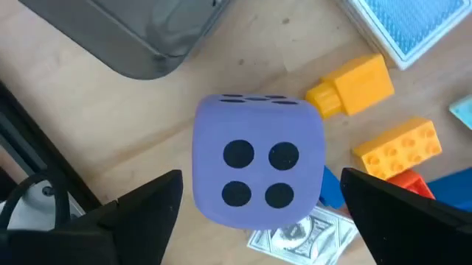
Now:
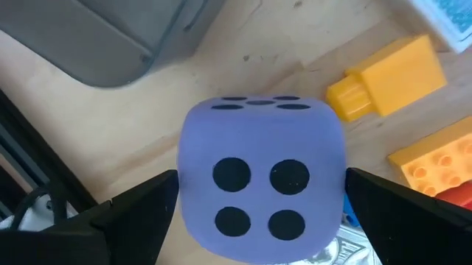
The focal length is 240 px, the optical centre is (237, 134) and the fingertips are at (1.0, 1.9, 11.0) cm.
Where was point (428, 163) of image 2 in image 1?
[381, 154]
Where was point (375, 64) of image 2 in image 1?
[344, 74]
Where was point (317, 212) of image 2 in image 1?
[303, 185]
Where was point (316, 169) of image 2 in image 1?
[304, 151]
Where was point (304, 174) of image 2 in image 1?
[295, 154]
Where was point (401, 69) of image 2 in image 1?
[363, 79]
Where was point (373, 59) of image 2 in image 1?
[342, 70]
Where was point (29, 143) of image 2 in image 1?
[27, 130]
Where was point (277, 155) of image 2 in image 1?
[275, 138]
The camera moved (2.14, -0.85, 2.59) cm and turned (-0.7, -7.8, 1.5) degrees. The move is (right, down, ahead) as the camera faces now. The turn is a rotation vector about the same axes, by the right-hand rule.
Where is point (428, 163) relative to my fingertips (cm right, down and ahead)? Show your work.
In image 1: (381, 154)
Lens distortion: small
With the camera's turn undone = (381, 154) rotated by (0.7, 7.8, -1.5) degrees = (430, 148)
Shift in y = 148 - 163 = -15 px
Pixels from centre = 148 - 134 = 14 px
Depth = (focal length * move down - pixels from centre * move ahead) / shift = (240 * (-0.85) - 14 * 2.59) / (-15) = (-204 - 36.26) / (-15) = -240.26 / (-15) = 16.0 cm
Right of the camera: about 12.9 cm
Down from the camera: about 1.9 cm
Offset = (right, down, depth) - fingertips = (12.9, 1.9, 16.0) - (1.0, 1.9, 11.0) = (11.9, 0.0, 5.0) cm
Between the fingers? no
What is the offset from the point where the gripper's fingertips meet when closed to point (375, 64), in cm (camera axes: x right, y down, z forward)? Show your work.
In image 1: (344, 74)
Lens distortion: small, but the point shifts too little to triangulate reliably
Depth: about 13.1 cm
Right of the camera = (x - centre x) * depth / focal length = (375 - 237) * 13.1 / 240 = 7.5 cm
Down from the camera = (y - centre y) * depth / focal length = (64 - 134) * 13.1 / 240 = -3.8 cm
Offset = (right, down, depth) - fingertips = (7.5, -3.8, 13.1) - (1.0, 1.9, 11.0) = (6.5, -5.7, 2.1) cm
Between the fingers? no
